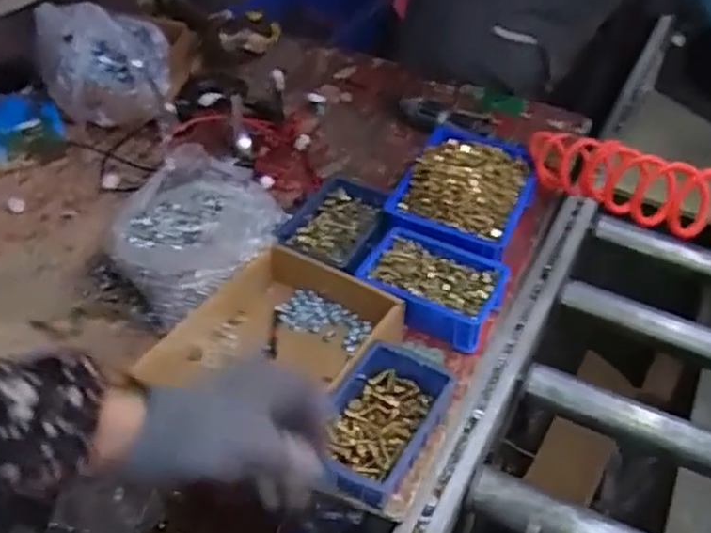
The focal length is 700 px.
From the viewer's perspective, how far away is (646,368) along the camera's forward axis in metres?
1.167

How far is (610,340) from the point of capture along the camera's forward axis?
46.74 inches

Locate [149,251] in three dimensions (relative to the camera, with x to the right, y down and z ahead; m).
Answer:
(-0.219, -0.016, 0.780)

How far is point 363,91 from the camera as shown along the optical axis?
3.648ft

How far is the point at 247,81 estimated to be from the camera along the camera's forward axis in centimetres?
113.7

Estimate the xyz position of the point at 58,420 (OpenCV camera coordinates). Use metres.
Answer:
(-0.157, 0.083, 0.391)

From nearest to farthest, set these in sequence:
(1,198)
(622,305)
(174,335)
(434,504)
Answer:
(434,504) → (174,335) → (622,305) → (1,198)

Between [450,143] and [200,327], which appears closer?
[200,327]

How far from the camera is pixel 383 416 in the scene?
0.668m

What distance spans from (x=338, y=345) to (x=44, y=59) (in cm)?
56.8

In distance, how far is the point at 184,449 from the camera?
435 millimetres

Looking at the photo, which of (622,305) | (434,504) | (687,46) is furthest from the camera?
(687,46)

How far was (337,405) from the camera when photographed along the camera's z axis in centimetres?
67.1

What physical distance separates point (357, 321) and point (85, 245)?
0.356 m

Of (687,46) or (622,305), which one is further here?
(687,46)

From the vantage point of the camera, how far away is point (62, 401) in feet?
1.291

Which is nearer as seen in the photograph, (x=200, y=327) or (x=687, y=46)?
(x=200, y=327)

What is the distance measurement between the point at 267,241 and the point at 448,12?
617mm

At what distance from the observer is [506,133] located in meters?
1.015

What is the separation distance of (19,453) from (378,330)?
0.401m

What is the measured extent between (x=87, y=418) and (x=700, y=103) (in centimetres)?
101.7

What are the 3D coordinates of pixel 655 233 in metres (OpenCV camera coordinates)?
(0.418, -0.046, 0.932)

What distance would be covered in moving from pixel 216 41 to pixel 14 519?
0.789m
